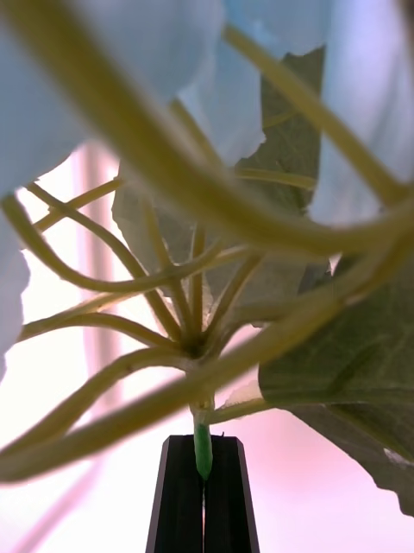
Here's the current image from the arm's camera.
measured depth of the spot at (371, 518): 303 mm
the spot at (314, 491) depth: 299 mm
depth to the spot at (34, 391): 290 mm
estimated depth of the spot at (40, 524): 324 mm
depth at the spot at (369, 535): 306 mm
measured depth of the spot at (282, 502): 304 mm
